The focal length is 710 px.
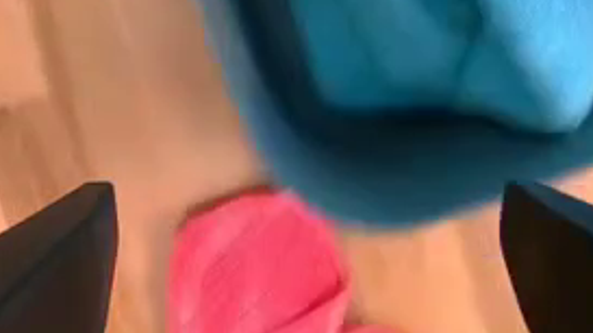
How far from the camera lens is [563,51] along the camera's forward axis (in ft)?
0.875

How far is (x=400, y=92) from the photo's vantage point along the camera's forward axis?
0.327 m

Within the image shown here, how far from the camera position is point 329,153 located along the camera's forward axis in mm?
323

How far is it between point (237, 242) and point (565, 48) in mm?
184

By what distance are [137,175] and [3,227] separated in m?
0.076

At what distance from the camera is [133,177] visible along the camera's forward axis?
1.195 ft

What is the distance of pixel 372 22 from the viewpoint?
30.8 cm

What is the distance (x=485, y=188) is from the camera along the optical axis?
0.859 feet

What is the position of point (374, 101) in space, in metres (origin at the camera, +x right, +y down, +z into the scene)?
(0.037, -0.032, 0.338)

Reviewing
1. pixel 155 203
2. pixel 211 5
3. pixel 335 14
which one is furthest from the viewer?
pixel 155 203

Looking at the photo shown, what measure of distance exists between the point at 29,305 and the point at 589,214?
70 mm

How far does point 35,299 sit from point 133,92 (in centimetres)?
29.2

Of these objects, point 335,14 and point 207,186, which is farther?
point 207,186

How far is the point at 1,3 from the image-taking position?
1.125 feet

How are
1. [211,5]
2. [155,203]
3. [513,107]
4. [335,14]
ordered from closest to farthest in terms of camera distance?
[211,5] < [513,107] < [335,14] < [155,203]

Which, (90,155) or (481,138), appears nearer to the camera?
(481,138)

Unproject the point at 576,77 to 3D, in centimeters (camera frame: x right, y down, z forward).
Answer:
(10.6, -3.4, 27.3)

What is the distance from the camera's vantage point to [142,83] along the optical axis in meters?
0.356

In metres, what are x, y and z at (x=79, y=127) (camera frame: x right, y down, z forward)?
(-0.112, -0.020, 0.357)

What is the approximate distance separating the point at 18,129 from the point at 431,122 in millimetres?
207

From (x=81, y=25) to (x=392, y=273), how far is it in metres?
0.207

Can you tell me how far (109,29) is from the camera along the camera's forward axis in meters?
0.349

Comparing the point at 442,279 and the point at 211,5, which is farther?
the point at 442,279
